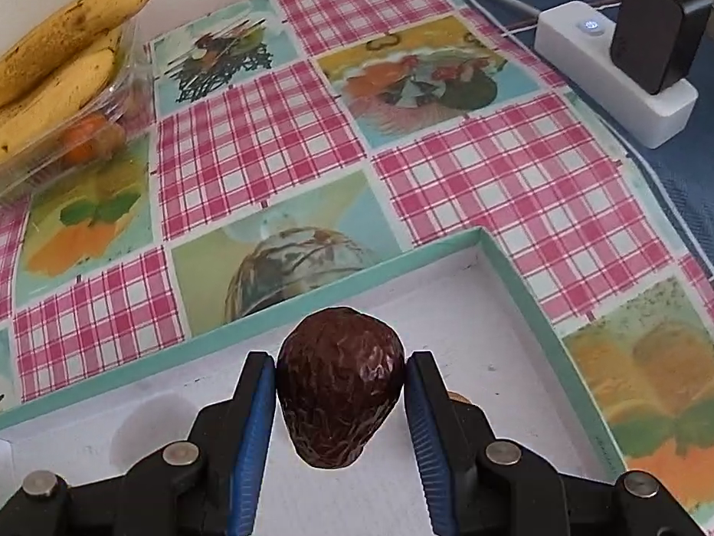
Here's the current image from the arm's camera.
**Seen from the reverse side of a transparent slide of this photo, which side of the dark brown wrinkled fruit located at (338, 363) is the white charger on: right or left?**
Left.

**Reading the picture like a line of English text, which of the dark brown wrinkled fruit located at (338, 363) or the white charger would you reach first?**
The dark brown wrinkled fruit.

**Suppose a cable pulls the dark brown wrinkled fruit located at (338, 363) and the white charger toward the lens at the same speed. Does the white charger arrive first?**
No.

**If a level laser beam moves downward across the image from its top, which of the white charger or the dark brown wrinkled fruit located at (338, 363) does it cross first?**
The white charger.

